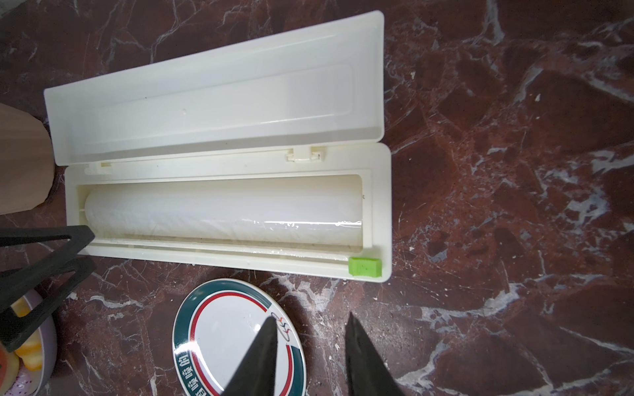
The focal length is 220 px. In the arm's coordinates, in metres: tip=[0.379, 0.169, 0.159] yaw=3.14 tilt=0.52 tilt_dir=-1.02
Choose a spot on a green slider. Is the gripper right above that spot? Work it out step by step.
Green slider: at (364, 266)
Going straight down, the gripper lands at: (339, 270)
Error right in the picture ≈ 0.018 m
Error up in the picture ≈ 0.006 m
Picture right, in the arm's axes = (cos(yaw), sin(yaw)) = (cos(3.14), sin(3.14)) = (-1.000, 0.002)
Picture up, in the arm's axes = (-sin(yaw), cos(yaw)) = (-0.002, -1.000)
Move = error right × picture right + error up × picture up = 0.018 × (-1.000, 0.002) + 0.006 × (-0.002, -1.000) = (-0.018, -0.006) m
Goal = tip + move = (0.379, 0.169) + (-0.018, -0.006) = (0.361, 0.163) m
Length of the move = √((-0.018)² + (-0.006)²) = 0.019 m
Lined up (within 0.02 m)? 0.019 < 0.02, so yes
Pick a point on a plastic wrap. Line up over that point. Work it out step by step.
Plastic wrap: at (223, 212)
Going straight down, the gripper lands at: (339, 270)
Error right in the picture ≈ -0.104 m
Error up in the picture ≈ 0.037 m
Picture right, in the arm's axes = (cos(yaw), sin(yaw)) = (cos(3.14), sin(3.14)) = (-1.000, 0.002)
Picture up, in the arm's axes = (-sin(yaw), cos(yaw)) = (-0.002, -1.000)
Move = error right × picture right + error up × picture up = -0.104 × (-1.000, 0.002) + 0.037 × (-0.002, -1.000) = (0.104, -0.037) m
Goal = tip + move = (0.379, 0.169) + (0.104, -0.037) = (0.483, 0.132) m
Length of the move = √(0.104² + (-0.037)²) = 0.110 m
Already lined up (within 0.02 m)? 0.110 ≥ 0.02, so no
